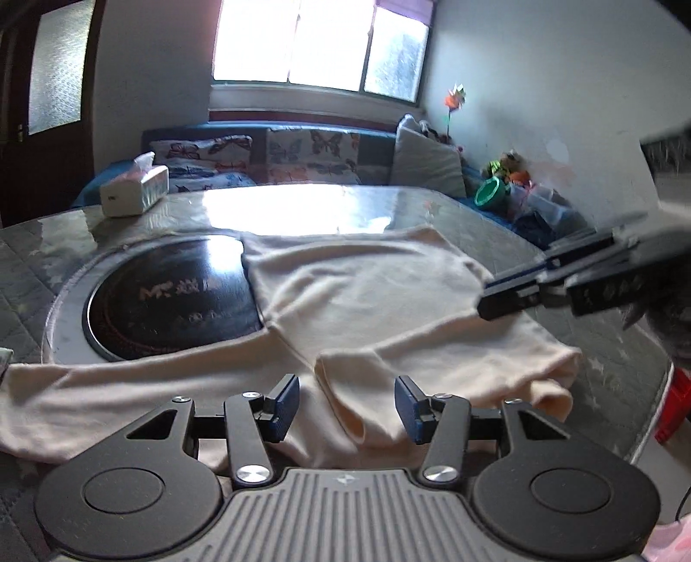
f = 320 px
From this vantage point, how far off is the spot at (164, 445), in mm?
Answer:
63 mm.
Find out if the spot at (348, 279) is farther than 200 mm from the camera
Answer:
Yes.
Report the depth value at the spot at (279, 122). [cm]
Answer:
About 189.7 cm from the camera.
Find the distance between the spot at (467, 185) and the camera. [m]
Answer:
The spot at (467, 185) sits about 2.229 m away.
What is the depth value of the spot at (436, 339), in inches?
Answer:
Looks like 10.2 in.
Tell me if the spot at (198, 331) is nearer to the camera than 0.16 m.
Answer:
No.
